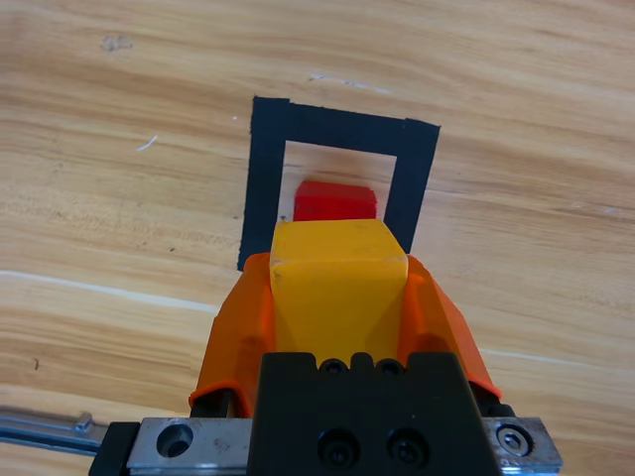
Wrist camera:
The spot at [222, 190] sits 22.8 cm from the camera.
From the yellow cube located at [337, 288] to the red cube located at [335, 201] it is 8.0 cm.
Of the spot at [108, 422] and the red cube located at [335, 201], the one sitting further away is the spot at [108, 422].
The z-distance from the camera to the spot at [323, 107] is 21.1 cm.
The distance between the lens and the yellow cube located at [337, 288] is 11.9 cm.
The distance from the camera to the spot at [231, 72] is 20.7 cm.
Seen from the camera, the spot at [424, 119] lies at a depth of 21.0 cm.
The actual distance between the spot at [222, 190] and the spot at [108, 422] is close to 20.1 cm.
